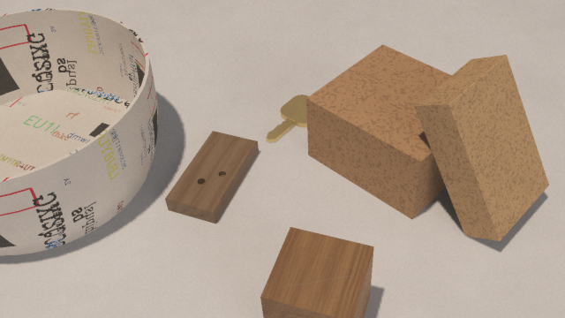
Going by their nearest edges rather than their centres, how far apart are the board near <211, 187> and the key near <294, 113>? 11 mm
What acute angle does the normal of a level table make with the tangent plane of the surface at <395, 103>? 90 degrees
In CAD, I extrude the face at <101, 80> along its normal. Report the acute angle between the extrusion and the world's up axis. 73 degrees
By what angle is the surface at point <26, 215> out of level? 84 degrees
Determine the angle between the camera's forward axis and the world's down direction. 46 degrees
